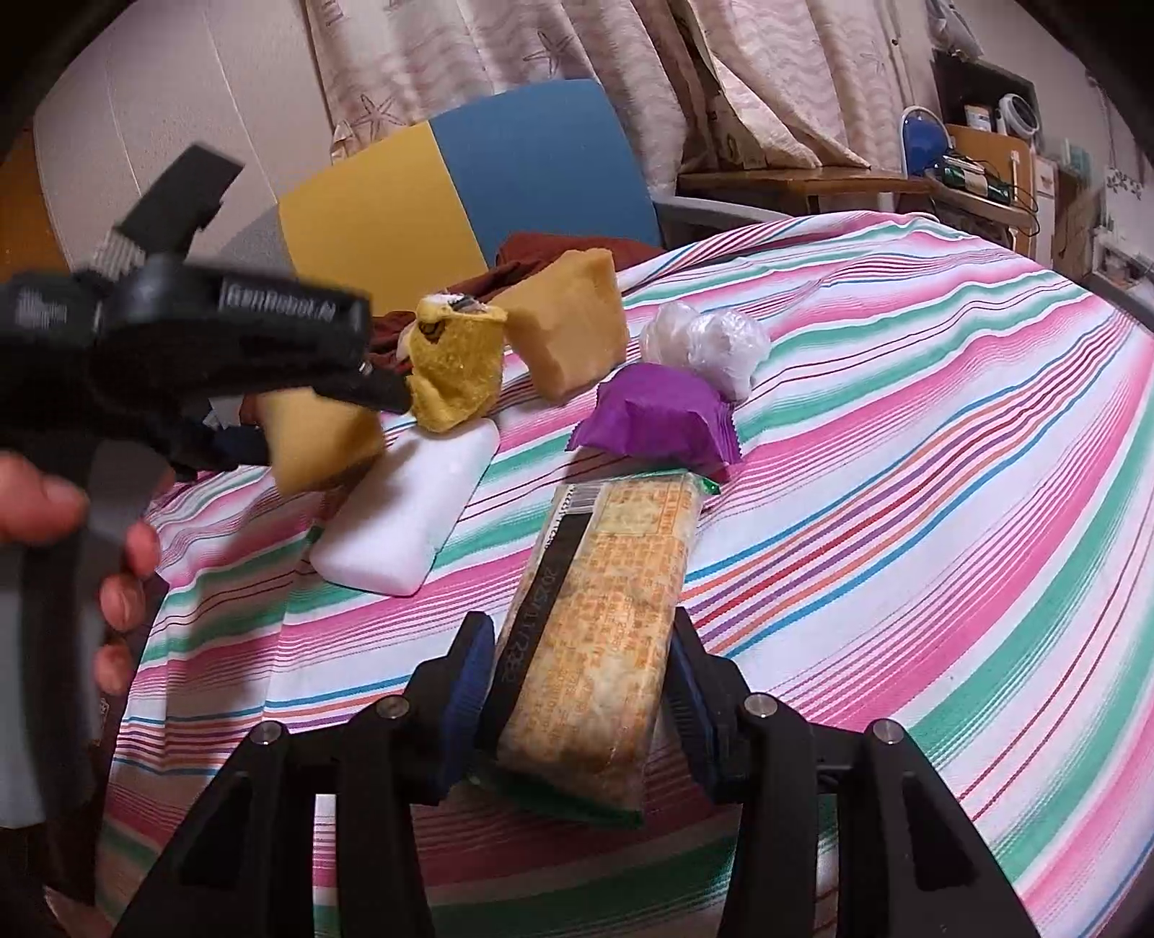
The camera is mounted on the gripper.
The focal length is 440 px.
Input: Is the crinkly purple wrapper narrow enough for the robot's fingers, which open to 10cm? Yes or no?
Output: Yes
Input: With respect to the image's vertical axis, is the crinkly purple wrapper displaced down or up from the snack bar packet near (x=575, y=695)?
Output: Up
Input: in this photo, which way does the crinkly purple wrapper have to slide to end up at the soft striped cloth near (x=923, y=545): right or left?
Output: Right
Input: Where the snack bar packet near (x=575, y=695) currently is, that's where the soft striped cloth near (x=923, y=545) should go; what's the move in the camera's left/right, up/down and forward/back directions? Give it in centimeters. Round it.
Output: Left by 11cm; down by 3cm; back by 1cm
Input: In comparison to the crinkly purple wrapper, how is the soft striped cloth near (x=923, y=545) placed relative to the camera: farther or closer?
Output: Closer
